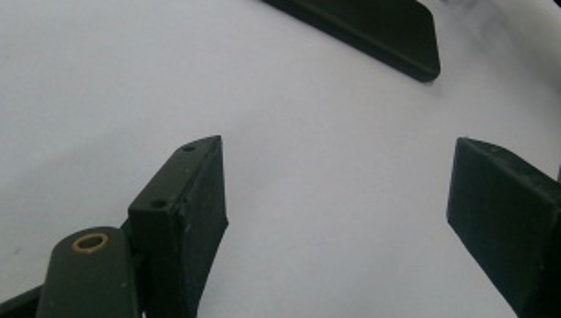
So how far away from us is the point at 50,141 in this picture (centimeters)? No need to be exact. ~15 centimeters
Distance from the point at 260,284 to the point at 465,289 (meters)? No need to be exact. ~0.11 meters
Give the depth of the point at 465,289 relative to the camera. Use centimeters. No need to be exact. ~20 centimeters
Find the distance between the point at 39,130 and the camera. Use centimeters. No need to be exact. ~15 centimeters
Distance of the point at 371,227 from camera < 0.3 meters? yes
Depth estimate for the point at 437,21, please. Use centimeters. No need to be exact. ~32 centimeters
